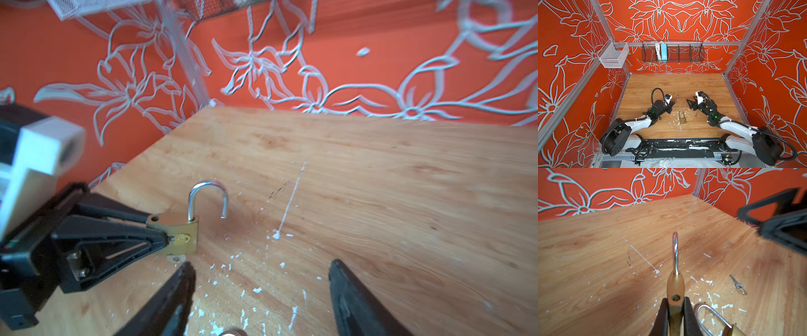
How should I move, left or right, to get my gripper in line with the opened padlock at (180,232)?
=> Left
Estimate the camera's range to the opened padlock at (180,232).
=> ~191 mm
